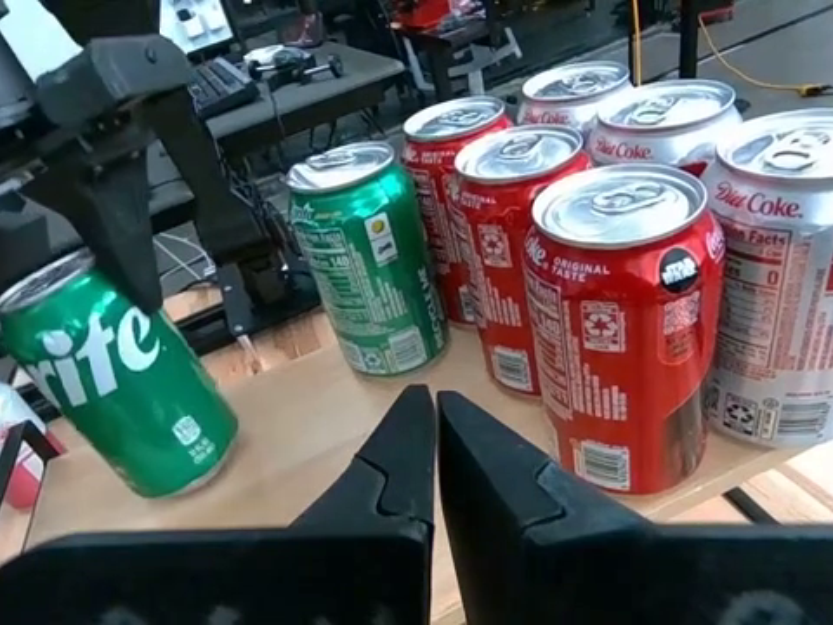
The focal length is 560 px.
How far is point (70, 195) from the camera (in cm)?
23.2
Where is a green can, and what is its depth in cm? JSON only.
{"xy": [360, 261], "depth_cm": 27.5}
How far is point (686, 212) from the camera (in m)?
0.170
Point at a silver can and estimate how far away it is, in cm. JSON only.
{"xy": [799, 261], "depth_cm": 17.8}
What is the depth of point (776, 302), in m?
0.190
